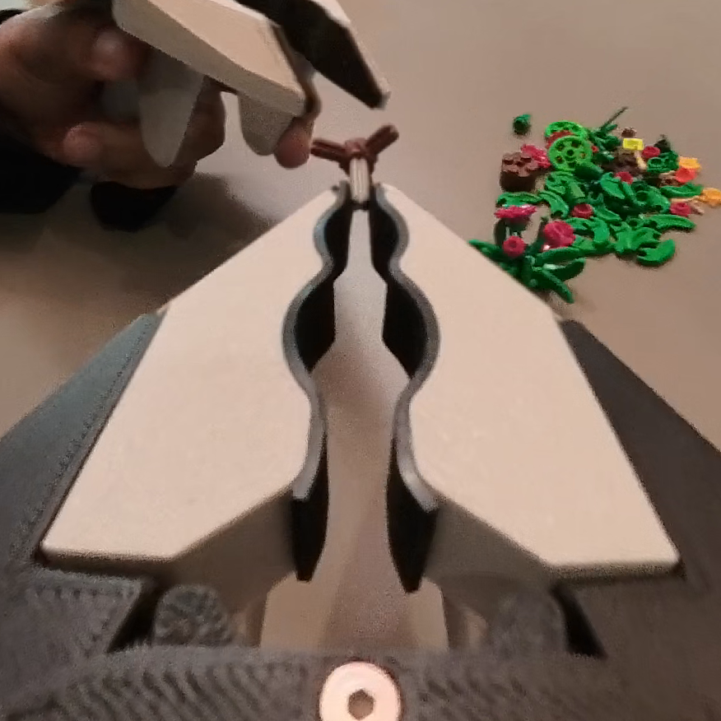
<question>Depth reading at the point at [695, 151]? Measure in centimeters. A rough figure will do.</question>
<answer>~29 centimeters</answer>
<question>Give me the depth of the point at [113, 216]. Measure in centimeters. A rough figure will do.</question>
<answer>~28 centimeters</answer>
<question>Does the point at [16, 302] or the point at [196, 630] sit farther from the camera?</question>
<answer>the point at [16, 302]</answer>
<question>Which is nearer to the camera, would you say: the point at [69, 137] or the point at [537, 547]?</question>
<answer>the point at [537, 547]</answer>
